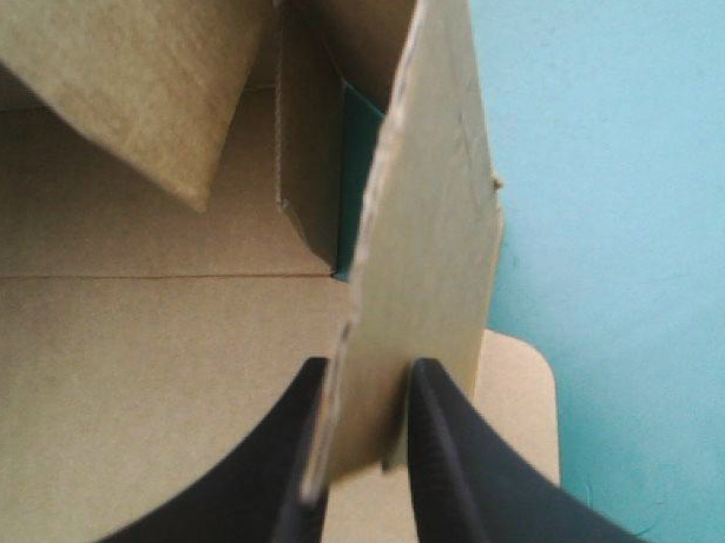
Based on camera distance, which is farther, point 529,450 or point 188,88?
point 529,450

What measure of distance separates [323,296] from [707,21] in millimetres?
206

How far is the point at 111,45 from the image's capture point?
0.11 meters

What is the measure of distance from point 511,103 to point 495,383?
12.6 cm

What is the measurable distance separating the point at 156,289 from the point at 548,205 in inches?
7.55

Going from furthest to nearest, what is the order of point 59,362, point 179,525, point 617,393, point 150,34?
point 59,362 → point 617,393 → point 150,34 → point 179,525

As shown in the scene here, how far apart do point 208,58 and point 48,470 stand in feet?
0.79

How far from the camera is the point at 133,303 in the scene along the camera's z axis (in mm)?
295

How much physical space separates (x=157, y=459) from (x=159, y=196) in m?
0.13

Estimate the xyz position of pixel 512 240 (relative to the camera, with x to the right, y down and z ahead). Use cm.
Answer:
(6.6, -1.3, 25.5)

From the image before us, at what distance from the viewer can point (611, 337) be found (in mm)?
239

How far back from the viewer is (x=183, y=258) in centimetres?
29.1

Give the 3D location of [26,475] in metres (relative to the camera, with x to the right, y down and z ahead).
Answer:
(-0.166, 0.101, 0.296)

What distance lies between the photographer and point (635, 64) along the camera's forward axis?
252 millimetres

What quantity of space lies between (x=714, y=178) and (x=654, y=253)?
39 millimetres

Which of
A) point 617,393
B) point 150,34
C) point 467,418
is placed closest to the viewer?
point 467,418

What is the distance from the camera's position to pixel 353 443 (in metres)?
0.09

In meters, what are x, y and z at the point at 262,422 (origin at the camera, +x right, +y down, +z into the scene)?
(-0.016, 0.024, 0.093)

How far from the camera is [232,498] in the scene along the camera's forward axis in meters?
0.07

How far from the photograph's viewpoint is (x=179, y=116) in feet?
0.44

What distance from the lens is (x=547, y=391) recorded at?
240 mm

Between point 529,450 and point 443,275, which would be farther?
point 529,450
